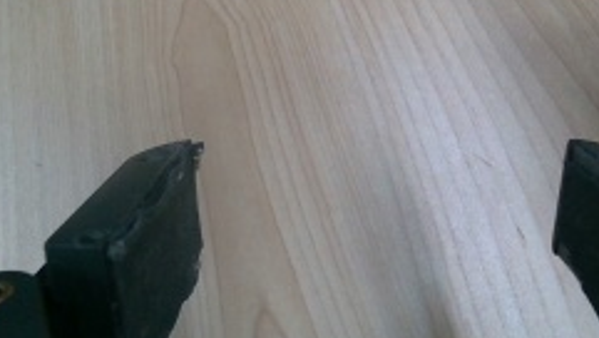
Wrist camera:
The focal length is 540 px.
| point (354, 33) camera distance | 8 inches |
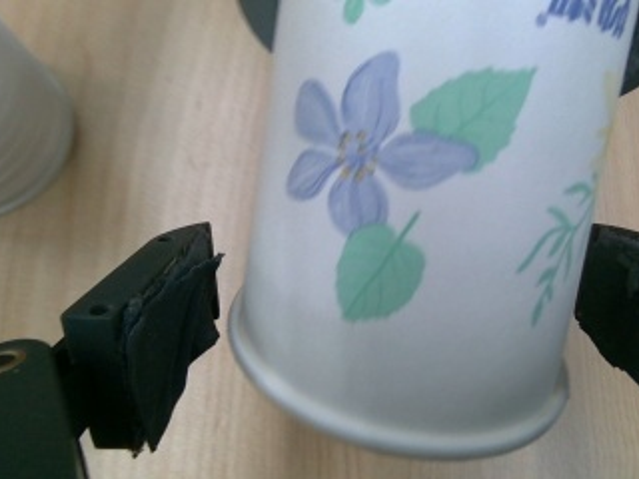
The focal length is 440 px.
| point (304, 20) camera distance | 3 inches |
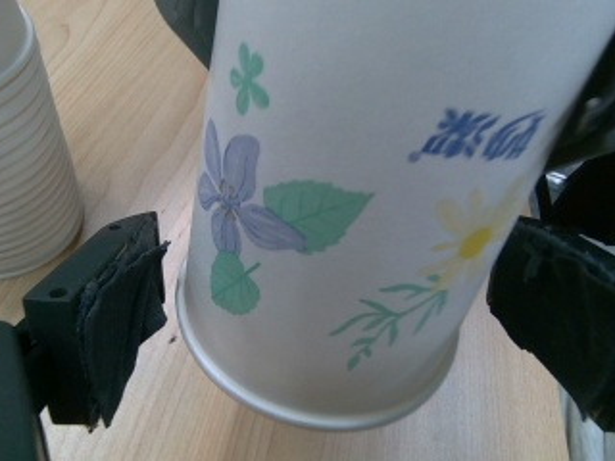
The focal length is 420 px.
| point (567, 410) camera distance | 8 inches |
